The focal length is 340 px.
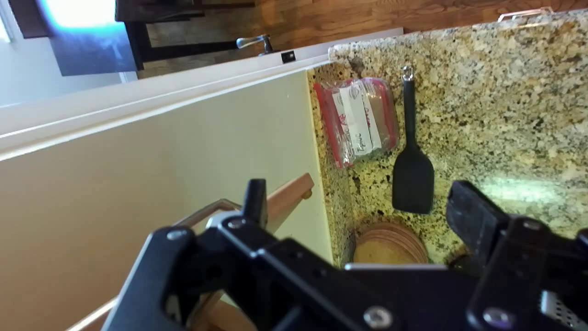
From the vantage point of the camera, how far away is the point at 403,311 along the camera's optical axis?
0.08 m

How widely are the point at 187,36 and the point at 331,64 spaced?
192.9cm

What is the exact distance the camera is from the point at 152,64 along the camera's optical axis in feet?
6.36

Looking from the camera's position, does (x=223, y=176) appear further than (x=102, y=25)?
No

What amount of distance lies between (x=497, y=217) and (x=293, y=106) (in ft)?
2.04

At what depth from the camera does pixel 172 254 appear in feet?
0.32

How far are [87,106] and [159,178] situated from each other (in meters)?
0.14

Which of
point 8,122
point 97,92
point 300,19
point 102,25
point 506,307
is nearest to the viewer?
point 506,307

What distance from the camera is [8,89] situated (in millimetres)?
2129

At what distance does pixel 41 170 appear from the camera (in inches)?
14.29

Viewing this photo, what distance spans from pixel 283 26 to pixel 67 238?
2.14 metres

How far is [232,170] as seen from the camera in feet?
1.94

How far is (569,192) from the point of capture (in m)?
0.63

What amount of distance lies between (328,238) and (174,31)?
2.01 meters

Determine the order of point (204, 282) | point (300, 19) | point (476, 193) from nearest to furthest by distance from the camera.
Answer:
1. point (204, 282)
2. point (476, 193)
3. point (300, 19)

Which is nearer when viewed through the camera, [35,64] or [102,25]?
[102,25]

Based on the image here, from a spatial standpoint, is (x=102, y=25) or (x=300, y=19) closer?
(x=102, y=25)

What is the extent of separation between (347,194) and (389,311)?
2.787 feet

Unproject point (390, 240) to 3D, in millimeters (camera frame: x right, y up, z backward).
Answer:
(229, -180, -816)

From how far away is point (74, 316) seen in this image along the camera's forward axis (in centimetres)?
40.1

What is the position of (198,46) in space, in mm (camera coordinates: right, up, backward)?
(-581, 714, -2008)

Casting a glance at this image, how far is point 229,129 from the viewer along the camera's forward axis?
22.81 inches

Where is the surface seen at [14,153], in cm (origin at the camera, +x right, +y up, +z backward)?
(-29.2, 1.4, -35.0)
